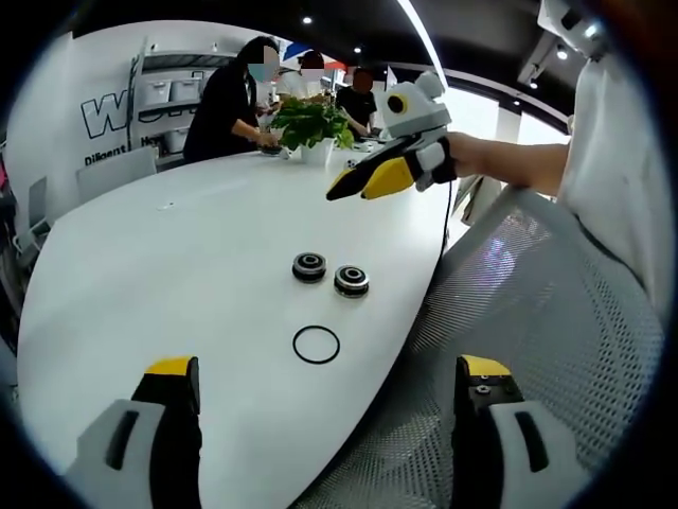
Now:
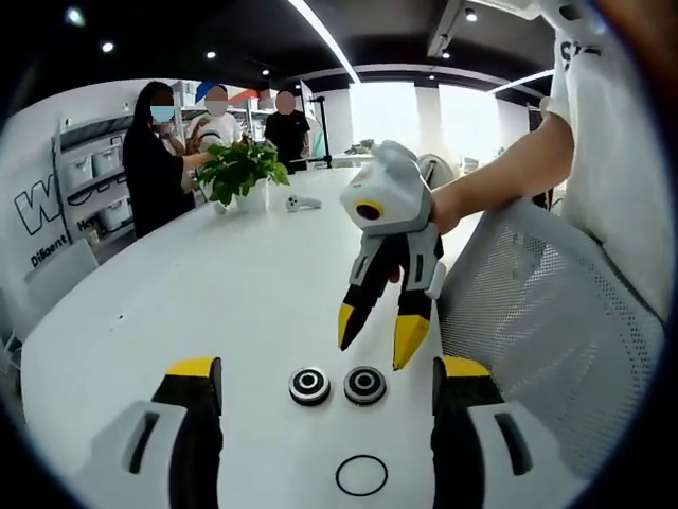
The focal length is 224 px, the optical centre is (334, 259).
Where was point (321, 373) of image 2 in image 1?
[322, 258]
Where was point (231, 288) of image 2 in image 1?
[276, 203]
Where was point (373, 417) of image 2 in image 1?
[349, 306]
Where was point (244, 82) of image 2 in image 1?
[334, 53]
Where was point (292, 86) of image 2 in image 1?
[380, 70]
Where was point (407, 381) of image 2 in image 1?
[388, 295]
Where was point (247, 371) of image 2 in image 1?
[266, 250]
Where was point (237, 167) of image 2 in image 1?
[310, 121]
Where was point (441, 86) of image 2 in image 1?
[523, 114]
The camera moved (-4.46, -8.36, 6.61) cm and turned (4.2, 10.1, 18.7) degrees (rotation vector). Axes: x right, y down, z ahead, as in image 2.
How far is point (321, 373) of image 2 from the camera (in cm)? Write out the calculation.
In image 1: (322, 258)
Lens distortion: too large to triangulate
Depth ≈ 20.9 cm
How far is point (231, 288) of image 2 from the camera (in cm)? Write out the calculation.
In image 1: (276, 203)
Lens distortion: too large to triangulate
Depth ≈ 38.5 cm
